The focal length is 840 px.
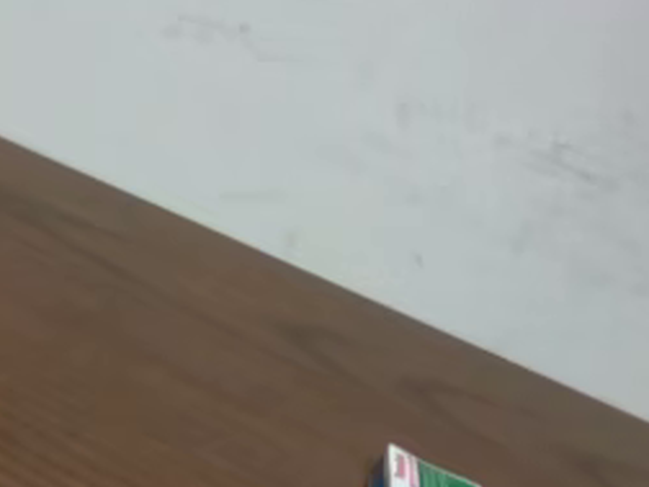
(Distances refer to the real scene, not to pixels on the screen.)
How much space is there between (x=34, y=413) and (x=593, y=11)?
1.357ft

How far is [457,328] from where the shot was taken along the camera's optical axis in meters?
0.639

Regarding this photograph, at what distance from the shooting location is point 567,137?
586mm

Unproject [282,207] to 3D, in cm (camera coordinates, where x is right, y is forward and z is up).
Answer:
(-3.4, 62.6, 2.6)

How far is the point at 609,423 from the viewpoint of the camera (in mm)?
613

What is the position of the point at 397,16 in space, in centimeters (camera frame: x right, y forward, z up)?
(4.4, 57.4, 14.6)

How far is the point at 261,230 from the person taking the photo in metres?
0.634

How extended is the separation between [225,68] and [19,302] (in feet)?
0.785

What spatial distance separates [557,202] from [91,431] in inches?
14.28

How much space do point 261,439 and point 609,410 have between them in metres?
0.317

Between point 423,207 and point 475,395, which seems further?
point 423,207

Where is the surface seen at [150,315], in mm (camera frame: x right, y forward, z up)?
(-105, 491, -43)

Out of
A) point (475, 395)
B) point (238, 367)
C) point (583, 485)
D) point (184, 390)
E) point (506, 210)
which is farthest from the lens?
point (506, 210)

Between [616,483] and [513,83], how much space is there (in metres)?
0.260

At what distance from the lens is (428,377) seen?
1.855 ft

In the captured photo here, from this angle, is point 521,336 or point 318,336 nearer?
point 318,336

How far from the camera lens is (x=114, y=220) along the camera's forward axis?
58.3cm

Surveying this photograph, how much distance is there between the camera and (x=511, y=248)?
0.614m

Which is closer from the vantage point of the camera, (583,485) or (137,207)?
(583,485)

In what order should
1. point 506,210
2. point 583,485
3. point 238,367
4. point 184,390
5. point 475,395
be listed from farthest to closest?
point 506,210, point 475,395, point 583,485, point 238,367, point 184,390

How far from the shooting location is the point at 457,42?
57.6 cm

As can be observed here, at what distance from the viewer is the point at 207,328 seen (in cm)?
50.2

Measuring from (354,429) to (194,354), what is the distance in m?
0.099
